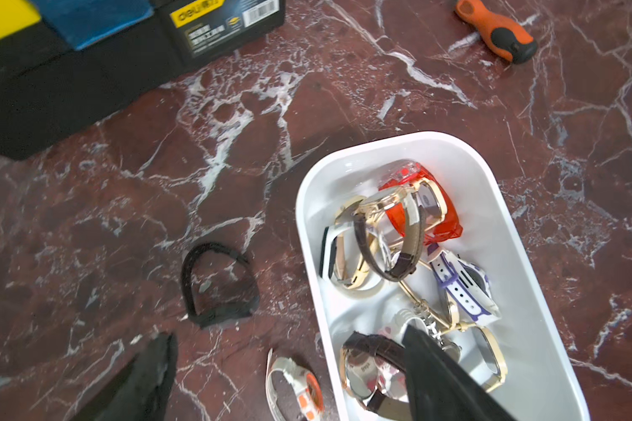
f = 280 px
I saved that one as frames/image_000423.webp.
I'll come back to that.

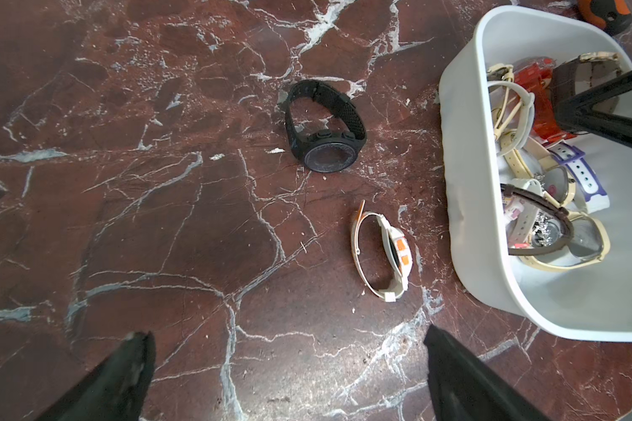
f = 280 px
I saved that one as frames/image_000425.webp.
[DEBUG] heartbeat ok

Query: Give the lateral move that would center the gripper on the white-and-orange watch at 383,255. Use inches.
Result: 3.2 inches to the right
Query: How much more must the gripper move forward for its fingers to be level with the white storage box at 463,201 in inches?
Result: 5.4 inches
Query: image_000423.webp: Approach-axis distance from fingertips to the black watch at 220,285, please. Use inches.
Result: 5.4 inches
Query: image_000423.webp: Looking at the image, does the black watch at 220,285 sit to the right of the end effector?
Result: no
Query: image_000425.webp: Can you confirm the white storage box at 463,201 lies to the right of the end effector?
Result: yes
